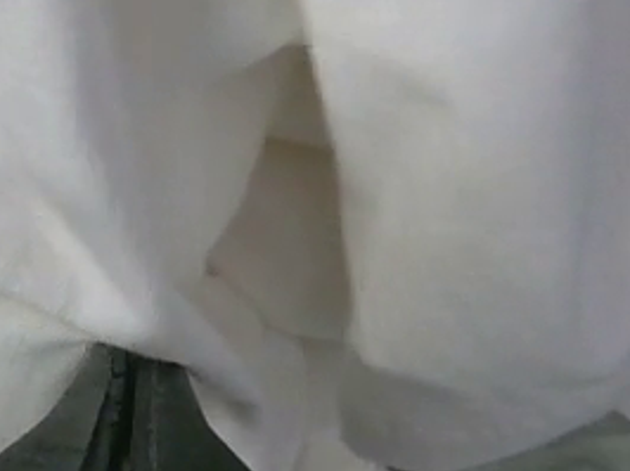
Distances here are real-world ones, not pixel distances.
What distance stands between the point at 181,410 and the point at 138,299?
0.73 inches

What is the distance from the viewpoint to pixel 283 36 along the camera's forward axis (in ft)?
0.454

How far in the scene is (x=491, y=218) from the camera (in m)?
0.126

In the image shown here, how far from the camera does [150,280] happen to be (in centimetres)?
12.2

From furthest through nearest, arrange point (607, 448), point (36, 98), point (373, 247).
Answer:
point (607, 448) → point (373, 247) → point (36, 98)

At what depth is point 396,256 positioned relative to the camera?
0.436 feet

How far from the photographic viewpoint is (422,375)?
140 millimetres

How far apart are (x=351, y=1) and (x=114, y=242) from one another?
0.044 m

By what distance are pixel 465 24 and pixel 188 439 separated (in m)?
0.061

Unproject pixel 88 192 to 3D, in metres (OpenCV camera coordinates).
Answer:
(-0.029, -0.006, 0.117)

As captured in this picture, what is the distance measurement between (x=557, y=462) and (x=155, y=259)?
0.104m

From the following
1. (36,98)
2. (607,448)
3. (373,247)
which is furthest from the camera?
(607,448)

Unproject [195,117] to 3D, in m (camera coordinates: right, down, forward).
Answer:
(-0.018, -0.017, 0.136)

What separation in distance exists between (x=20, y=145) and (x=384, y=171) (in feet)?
0.161

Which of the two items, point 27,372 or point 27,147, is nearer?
point 27,147

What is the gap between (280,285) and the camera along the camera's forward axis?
0.543 ft

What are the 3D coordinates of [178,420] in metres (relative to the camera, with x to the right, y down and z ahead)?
(-0.016, 0.021, 0.106)

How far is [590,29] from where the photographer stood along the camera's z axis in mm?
123

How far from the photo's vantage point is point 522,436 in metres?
0.152

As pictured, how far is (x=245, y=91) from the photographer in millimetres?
141

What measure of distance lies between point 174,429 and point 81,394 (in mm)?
19

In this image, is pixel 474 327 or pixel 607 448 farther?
pixel 607 448

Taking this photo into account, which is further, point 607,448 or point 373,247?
point 607,448
